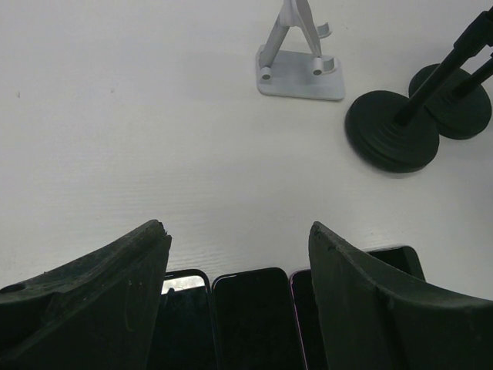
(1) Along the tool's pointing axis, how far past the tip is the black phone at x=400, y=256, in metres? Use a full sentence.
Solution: The forward distance from the fingertips along the gripper's pointing direction to the black phone at x=400, y=256 is 0.082 m.
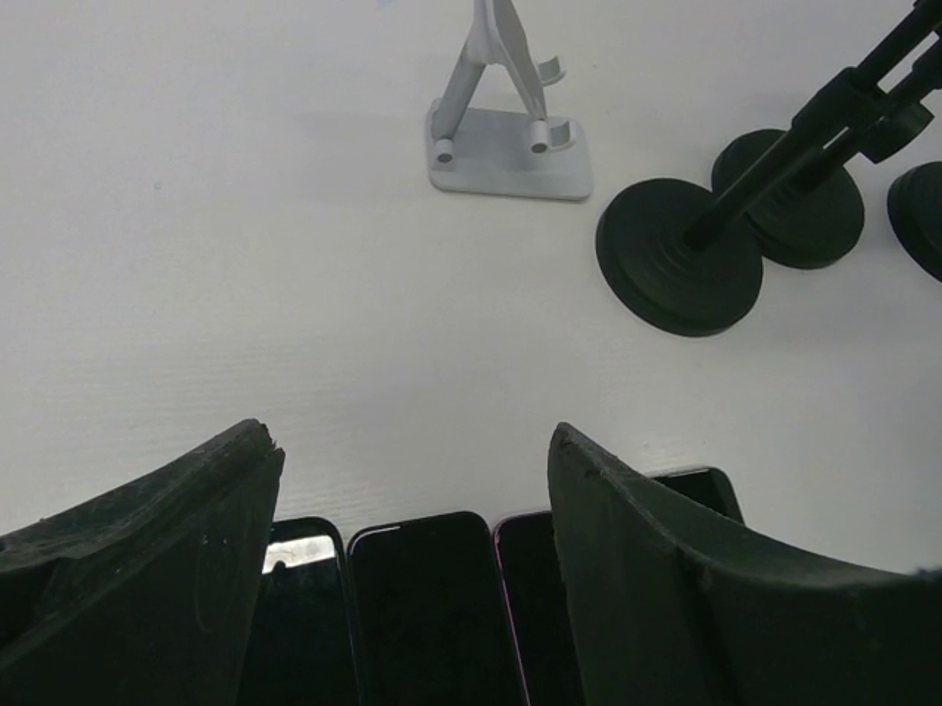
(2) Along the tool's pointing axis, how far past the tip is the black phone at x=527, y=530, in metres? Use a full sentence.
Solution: The forward distance from the fingertips along the gripper's pointing direction to the black phone at x=527, y=530 is 0.056 m.
